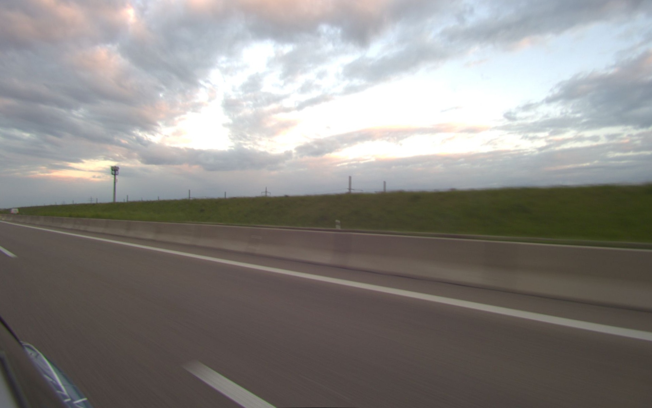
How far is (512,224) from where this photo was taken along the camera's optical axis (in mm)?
25088

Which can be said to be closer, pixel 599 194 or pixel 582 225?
pixel 582 225

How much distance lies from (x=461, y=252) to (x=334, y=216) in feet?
101

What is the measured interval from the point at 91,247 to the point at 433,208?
25.9 m

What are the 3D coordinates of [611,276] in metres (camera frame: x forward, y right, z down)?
(4.92, 4.22, 1.04)

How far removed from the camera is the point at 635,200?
2257cm

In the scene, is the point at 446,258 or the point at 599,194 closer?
the point at 446,258

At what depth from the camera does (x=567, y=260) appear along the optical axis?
5.25m

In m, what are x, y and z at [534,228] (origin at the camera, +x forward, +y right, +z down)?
(23.75, 14.97, 1.79)

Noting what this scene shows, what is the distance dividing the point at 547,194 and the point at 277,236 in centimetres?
2539

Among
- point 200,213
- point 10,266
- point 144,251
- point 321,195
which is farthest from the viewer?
point 200,213

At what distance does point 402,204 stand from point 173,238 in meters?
24.4

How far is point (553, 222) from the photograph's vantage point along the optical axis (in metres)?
23.6

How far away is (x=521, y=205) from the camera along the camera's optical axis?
26570 mm

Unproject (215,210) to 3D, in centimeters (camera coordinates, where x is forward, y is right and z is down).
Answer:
(5552, -1728, 127)

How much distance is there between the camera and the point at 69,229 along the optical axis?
81.2 feet

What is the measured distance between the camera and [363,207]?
3619 centimetres

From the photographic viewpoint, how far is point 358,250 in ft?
25.7

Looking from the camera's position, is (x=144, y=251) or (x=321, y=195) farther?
(x=321, y=195)

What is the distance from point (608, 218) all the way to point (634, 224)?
1.33 m

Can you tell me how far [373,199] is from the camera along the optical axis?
3748cm

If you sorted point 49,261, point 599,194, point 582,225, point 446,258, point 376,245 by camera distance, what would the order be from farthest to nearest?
point 599,194, point 582,225, point 49,261, point 376,245, point 446,258

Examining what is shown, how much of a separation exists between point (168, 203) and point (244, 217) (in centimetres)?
3230
